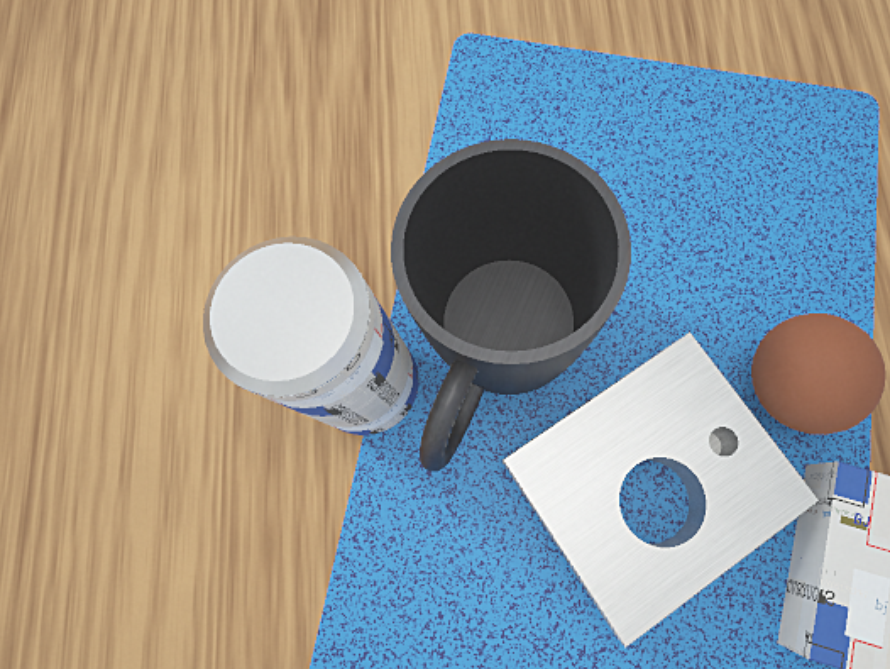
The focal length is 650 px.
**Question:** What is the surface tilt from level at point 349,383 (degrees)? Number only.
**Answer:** 90

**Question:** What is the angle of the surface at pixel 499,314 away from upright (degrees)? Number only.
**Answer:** 90

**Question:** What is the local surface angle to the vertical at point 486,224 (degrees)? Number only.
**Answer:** 4

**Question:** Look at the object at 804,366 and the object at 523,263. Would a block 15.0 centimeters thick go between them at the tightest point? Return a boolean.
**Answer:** false

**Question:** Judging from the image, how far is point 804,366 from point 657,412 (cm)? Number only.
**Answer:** 6.6

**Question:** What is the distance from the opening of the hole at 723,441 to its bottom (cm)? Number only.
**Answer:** 2.4

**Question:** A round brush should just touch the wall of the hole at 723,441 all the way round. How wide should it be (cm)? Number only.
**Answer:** 1.4

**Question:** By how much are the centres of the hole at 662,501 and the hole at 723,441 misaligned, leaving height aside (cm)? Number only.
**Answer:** 4.0

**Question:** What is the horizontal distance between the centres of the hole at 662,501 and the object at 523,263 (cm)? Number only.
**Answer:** 11.4

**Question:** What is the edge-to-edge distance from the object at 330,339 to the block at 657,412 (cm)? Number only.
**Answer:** 5.3

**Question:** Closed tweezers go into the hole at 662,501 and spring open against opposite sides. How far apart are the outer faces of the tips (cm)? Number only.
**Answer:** 3.9

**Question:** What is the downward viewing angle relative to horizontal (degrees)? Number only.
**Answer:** 75

